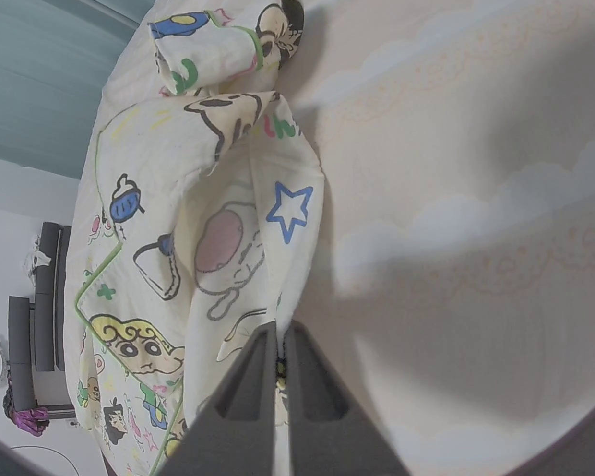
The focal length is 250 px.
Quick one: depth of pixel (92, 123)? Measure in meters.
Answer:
1.26 m
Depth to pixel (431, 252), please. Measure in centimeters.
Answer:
8 cm
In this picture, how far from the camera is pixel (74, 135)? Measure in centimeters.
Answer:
129 cm
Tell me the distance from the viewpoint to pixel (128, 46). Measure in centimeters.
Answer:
68 cm
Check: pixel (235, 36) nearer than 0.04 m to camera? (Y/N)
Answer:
N
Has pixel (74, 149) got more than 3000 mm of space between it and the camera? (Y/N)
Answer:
N
